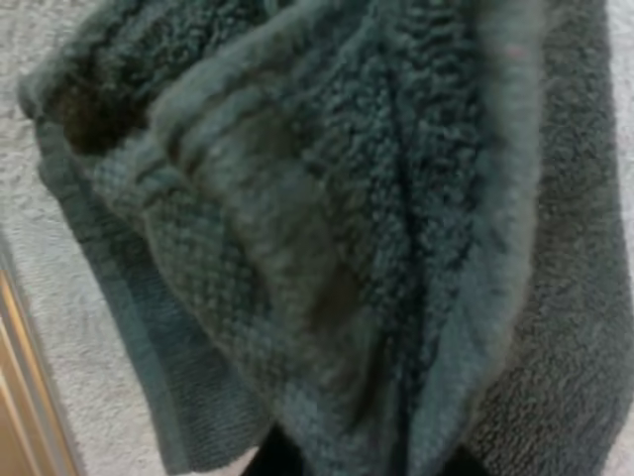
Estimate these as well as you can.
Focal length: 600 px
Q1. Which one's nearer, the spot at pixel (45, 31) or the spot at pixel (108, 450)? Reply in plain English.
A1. Of the spot at pixel (108, 450) and the spot at pixel (45, 31), the one nearer the lens is the spot at pixel (45, 31).

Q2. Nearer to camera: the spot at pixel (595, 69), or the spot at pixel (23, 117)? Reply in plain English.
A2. In the depth comparison of the spot at pixel (595, 69) and the spot at pixel (23, 117), the closer one is the spot at pixel (595, 69).

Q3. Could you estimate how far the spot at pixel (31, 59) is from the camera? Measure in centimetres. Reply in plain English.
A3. Relative to the camera, the spot at pixel (31, 59) sits at a depth of 19.9 centimetres.

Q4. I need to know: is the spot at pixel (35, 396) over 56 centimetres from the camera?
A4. no

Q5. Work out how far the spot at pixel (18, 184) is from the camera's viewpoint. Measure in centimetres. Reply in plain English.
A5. The spot at pixel (18, 184) is at a depth of 21.7 centimetres.

